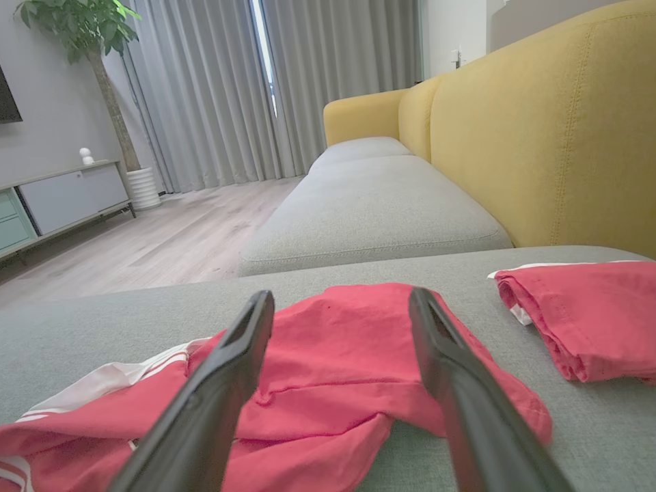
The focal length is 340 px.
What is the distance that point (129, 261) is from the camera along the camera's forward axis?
73.24 inches

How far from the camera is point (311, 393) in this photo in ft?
0.63

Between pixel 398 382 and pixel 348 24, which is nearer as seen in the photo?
pixel 398 382

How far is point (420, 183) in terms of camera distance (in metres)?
0.92

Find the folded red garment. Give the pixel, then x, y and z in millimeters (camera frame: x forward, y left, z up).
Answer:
(623, 321), at (219, -205, -52)

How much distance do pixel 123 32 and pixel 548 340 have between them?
11.652ft

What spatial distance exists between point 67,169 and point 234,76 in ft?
6.00

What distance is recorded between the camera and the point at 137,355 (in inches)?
12.59

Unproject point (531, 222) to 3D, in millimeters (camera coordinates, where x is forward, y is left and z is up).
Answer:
(591, -363, 42)

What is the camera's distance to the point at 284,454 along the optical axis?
0.16m

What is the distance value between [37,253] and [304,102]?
8.434 ft

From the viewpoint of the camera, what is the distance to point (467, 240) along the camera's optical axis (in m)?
0.60

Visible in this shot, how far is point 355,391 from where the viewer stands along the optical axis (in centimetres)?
18.9

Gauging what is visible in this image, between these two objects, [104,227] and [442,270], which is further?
[104,227]

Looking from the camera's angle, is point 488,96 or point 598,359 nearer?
point 598,359

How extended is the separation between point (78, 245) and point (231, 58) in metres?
2.24

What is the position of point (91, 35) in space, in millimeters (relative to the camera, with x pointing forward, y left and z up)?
(2748, 1861, 1658)

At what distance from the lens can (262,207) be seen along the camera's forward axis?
254.6cm
